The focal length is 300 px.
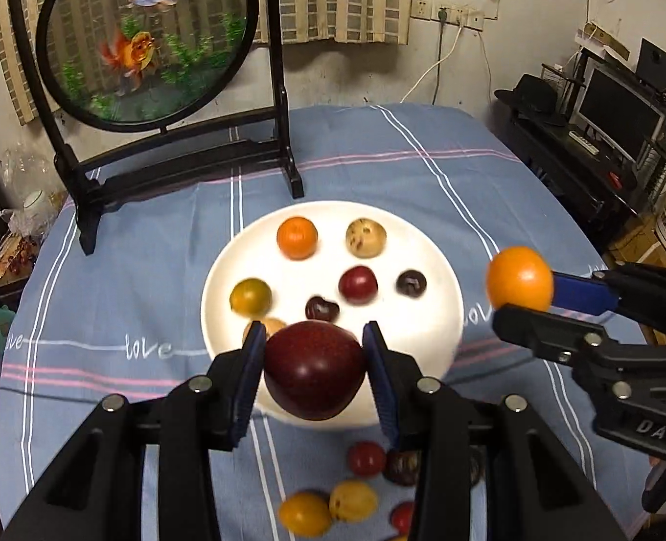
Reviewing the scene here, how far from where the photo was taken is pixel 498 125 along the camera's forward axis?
1183 millimetres

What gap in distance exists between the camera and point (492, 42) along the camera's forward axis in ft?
2.784

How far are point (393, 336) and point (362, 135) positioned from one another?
1.201 feet

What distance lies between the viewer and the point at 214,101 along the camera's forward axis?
88.6 cm

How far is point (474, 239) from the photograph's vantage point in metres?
0.361

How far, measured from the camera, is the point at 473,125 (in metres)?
0.557

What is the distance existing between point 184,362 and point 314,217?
0.222 meters

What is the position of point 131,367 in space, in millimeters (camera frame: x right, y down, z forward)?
(-207, 106, 251)

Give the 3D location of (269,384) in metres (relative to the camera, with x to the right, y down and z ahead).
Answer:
(-0.024, 0.045, 0.110)

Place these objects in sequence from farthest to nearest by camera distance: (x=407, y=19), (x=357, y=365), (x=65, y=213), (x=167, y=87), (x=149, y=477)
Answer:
(x=407, y=19) > (x=65, y=213) > (x=167, y=87) > (x=149, y=477) > (x=357, y=365)

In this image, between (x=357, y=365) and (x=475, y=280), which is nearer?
(x=357, y=365)

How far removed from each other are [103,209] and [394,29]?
92.8 cm

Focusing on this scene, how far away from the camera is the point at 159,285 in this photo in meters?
0.314

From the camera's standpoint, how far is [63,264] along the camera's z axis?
316 millimetres

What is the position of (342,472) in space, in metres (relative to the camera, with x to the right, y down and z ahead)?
(0.011, 0.174, 0.216)

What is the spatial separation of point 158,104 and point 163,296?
25.2cm

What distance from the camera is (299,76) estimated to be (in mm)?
892

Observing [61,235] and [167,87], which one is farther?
[61,235]

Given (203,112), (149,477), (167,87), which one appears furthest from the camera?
(203,112)

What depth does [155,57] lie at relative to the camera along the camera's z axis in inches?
9.96

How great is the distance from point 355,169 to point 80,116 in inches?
16.54

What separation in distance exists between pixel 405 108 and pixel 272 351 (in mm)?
623

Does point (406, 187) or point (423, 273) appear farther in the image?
point (406, 187)
